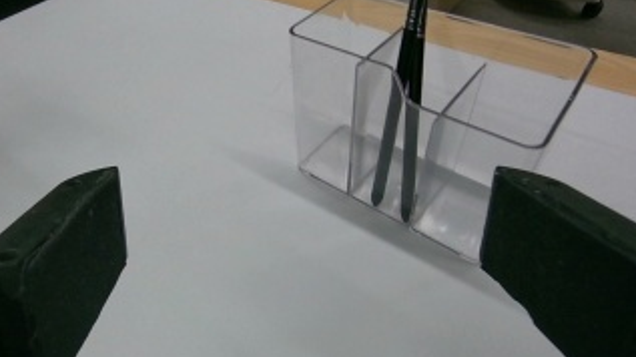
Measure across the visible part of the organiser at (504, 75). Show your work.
True span ≈ 12.6 cm
Opposite edges: (290, 30), (538, 159)
Span in pixels = sqrt((538 - 290)^2 + (159 - 30)^2) = 280 px
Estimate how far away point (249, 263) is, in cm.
24.4
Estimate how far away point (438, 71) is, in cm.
24.2
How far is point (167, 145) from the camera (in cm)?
32.3
